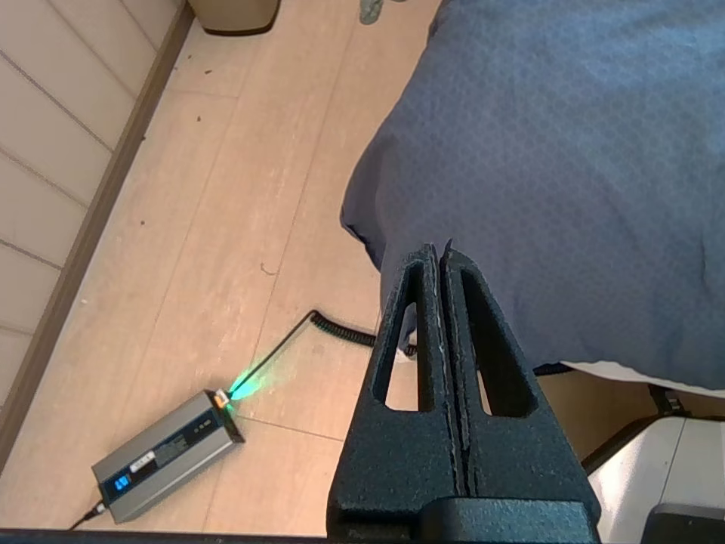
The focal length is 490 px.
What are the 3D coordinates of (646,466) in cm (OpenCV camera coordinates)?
(31.0, 21.3, 51.2)

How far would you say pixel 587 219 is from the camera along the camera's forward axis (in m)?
0.30

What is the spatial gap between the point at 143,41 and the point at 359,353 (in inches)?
34.59

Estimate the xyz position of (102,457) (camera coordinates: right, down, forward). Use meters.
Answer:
(-0.520, 0.372, 1.003)

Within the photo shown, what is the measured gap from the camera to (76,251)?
3.643 ft

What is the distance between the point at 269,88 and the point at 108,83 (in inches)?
13.79

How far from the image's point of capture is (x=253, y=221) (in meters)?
1.11

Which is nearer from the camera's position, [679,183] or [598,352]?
[679,183]

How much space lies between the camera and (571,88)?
0.29 meters

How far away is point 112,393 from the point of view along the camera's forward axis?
40.83 inches

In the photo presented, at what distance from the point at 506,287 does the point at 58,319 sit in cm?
107.3

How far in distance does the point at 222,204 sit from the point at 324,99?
1.144 feet

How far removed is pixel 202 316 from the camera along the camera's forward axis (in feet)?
3.47

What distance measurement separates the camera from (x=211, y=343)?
3.397 feet

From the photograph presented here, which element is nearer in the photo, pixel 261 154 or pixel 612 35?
pixel 612 35

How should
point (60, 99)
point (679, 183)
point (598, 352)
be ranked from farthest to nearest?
point (60, 99) → point (598, 352) → point (679, 183)

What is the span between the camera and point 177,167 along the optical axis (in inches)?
47.03

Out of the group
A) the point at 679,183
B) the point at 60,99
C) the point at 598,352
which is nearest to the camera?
the point at 679,183

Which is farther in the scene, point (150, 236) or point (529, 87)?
point (150, 236)

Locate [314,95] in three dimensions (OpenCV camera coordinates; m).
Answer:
(-0.116, -0.425, 1.199)

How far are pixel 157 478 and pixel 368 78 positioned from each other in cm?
98.5

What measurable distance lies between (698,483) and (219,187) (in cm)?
104.2

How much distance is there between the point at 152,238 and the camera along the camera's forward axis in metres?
1.14
